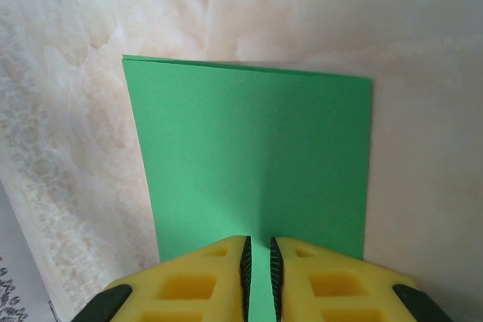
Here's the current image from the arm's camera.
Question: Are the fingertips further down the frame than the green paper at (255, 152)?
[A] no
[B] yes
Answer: B

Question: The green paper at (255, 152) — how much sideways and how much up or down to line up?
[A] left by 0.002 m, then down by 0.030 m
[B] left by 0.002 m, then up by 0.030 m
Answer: B

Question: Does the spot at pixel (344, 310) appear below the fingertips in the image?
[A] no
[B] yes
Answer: B

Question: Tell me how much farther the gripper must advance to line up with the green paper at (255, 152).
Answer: 0.006 m

